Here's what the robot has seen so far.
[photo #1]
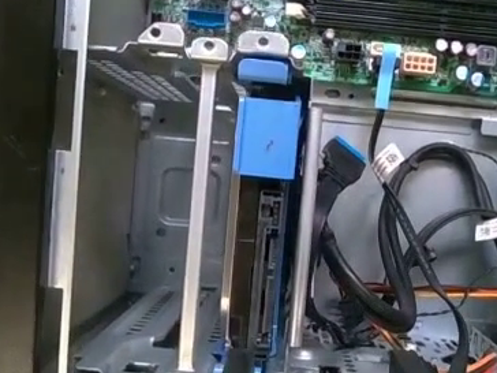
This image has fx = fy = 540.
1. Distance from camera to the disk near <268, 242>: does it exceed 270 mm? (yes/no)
No
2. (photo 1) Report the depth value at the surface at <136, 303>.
Approx. 289 mm
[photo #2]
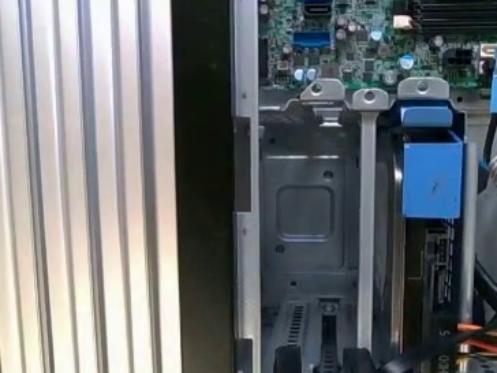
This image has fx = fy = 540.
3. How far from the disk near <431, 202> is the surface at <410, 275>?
Approx. 28 mm
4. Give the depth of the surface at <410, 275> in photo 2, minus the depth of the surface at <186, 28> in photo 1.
-132 mm
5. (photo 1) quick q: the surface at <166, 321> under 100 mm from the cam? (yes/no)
No
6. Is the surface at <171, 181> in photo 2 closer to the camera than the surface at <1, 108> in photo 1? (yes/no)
No
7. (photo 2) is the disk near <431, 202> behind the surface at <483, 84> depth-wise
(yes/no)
No
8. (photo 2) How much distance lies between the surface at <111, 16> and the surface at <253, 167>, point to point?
Approx. 228 mm
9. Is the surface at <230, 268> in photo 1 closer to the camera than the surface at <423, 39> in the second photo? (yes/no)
Yes
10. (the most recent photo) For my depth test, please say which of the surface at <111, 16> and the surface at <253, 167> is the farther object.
The surface at <111, 16>
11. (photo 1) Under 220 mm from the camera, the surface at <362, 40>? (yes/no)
No
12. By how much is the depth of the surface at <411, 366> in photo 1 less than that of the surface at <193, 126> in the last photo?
47 mm
